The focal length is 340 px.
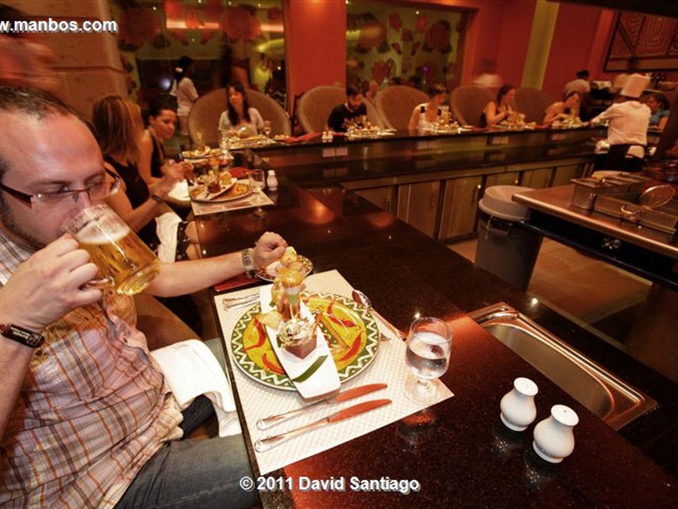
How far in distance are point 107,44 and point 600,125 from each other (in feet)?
22.9

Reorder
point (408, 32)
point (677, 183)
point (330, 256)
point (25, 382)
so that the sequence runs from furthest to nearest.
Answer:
point (408, 32) > point (677, 183) > point (330, 256) > point (25, 382)

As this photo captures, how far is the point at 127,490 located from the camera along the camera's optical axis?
0.87 m

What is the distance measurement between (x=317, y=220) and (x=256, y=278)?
22.5 inches

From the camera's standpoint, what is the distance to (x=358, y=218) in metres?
2.04

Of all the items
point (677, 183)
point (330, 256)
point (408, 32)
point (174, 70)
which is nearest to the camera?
point (330, 256)

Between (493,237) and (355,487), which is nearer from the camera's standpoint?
(355,487)

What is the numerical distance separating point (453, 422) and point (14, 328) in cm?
86

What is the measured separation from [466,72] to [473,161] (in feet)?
20.9

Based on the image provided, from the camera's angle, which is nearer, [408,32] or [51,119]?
[51,119]

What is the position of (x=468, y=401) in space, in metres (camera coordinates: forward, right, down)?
(0.78, 0.29, 0.33)

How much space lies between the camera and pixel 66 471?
32.4 inches

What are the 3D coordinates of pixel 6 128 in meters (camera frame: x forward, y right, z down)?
(0.76, -0.74, -0.28)

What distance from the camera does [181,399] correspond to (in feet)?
3.66

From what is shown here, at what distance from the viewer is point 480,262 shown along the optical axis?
107 inches

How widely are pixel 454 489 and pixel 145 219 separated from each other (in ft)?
7.00

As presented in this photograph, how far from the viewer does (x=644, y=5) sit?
1.11 metres

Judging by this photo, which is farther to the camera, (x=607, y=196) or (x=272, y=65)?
(x=272, y=65)

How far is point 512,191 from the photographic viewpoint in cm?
270

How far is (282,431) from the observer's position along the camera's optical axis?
0.70 m

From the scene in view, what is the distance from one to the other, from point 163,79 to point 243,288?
286 inches

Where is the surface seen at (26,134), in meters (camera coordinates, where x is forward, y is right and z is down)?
(0.76, -0.70, -0.27)

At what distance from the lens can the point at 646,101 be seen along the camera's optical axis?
6.36 metres
